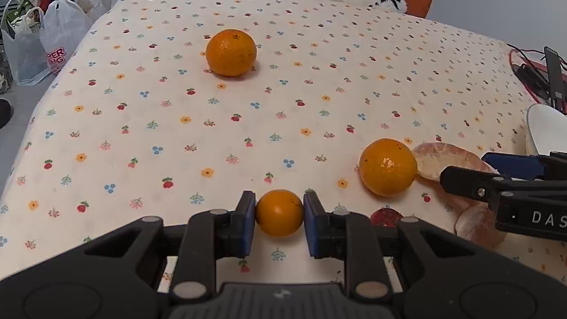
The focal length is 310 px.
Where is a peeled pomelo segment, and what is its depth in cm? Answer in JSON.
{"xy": [476, 225], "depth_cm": 17.0}
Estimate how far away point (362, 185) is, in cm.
20.6
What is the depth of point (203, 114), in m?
0.225
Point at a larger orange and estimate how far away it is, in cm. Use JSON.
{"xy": [230, 50], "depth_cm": 24.0}
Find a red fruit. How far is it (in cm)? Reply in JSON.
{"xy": [385, 216], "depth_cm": 16.9}
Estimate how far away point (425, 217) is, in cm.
19.4
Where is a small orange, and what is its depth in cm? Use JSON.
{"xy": [279, 214], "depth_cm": 14.4}
